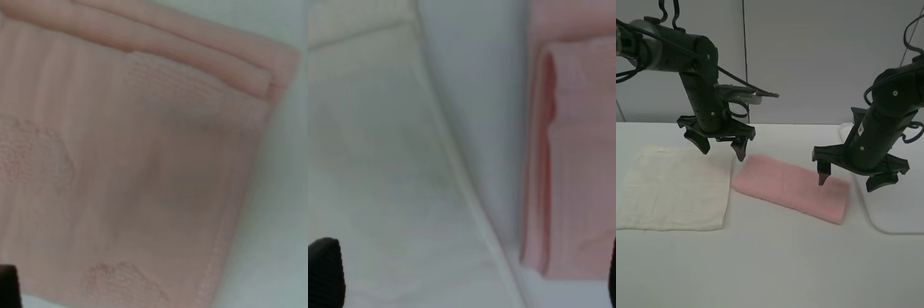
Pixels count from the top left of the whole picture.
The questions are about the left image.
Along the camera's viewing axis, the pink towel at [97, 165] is 169 millimeters out.
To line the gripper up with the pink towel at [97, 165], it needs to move 29 millimeters left.
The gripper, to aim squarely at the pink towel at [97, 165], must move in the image up.
